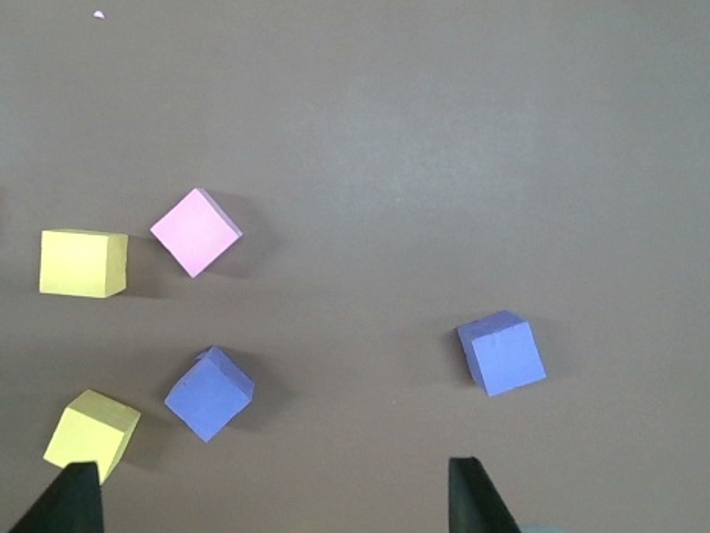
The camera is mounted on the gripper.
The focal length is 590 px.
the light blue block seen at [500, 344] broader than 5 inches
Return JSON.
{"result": false}
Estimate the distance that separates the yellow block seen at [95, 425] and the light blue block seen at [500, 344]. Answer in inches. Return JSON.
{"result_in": 15.6}
